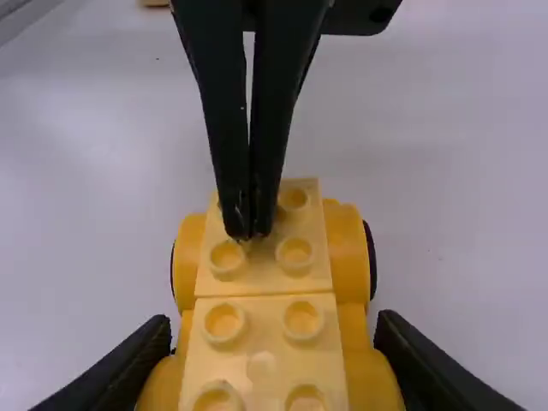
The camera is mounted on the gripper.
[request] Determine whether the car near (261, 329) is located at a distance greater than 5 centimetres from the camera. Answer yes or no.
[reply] yes
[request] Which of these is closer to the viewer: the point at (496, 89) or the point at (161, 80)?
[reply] the point at (496, 89)
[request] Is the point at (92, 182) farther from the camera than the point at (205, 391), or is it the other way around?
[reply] the point at (92, 182)
